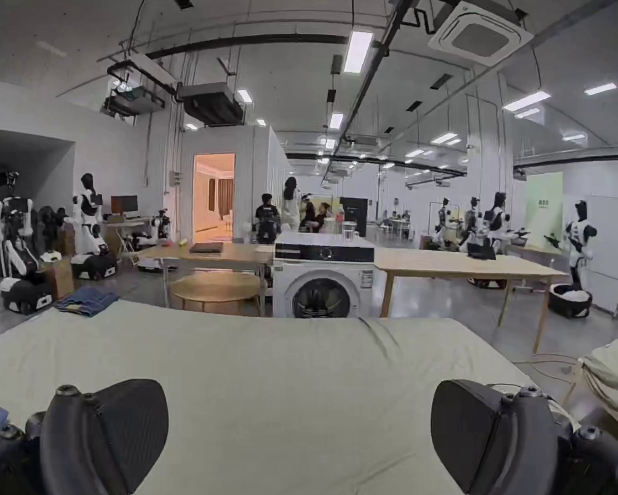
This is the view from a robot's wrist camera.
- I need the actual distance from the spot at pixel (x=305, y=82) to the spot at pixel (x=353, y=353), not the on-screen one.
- around 835.6 cm
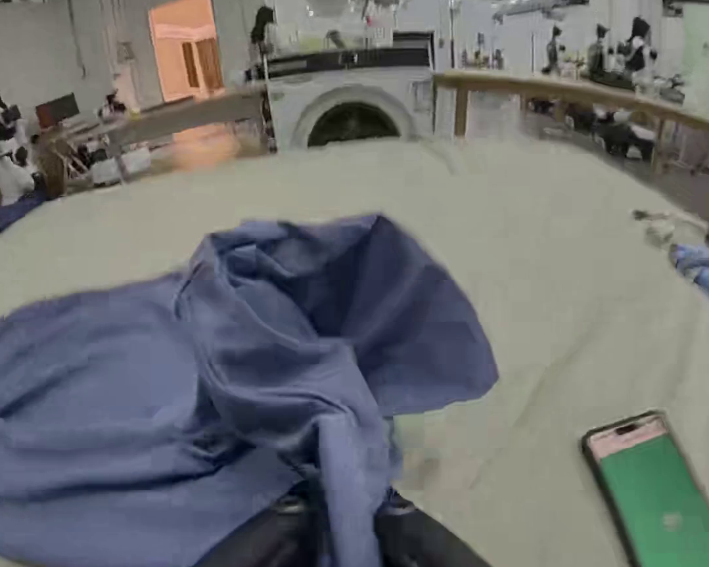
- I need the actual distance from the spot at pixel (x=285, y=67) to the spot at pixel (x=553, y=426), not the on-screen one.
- around 134.6 cm
